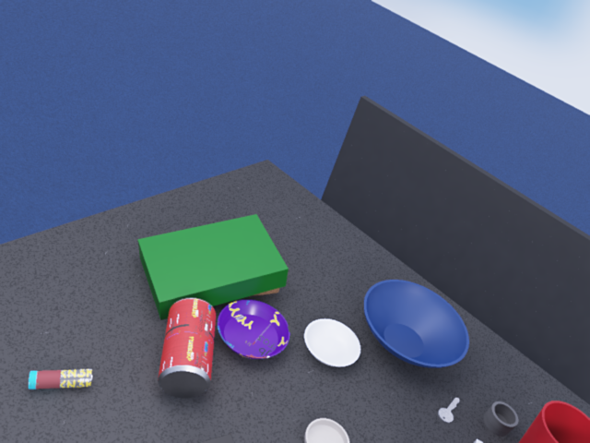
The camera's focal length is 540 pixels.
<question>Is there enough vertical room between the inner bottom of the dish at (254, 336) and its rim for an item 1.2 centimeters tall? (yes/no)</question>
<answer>yes</answer>
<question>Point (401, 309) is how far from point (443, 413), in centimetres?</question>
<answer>about 18.9 centimeters</answer>
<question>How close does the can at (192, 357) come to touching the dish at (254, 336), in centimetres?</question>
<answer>about 0.6 centimeters</answer>
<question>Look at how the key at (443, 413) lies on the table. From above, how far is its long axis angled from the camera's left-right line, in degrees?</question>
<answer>about 40 deg</answer>
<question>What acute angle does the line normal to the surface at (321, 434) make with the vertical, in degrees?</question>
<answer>about 0 deg</answer>
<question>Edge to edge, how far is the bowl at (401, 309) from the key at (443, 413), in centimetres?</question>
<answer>about 5.4 centimeters</answer>
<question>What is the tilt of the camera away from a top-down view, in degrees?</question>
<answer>about 54 deg</answer>
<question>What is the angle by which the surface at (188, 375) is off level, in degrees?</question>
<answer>about 88 deg</answer>
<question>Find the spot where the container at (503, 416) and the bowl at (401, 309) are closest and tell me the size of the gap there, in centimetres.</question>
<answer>about 7.8 centimeters</answer>
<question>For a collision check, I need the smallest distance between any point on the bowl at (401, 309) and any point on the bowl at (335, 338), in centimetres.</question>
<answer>about 2.5 centimeters</answer>
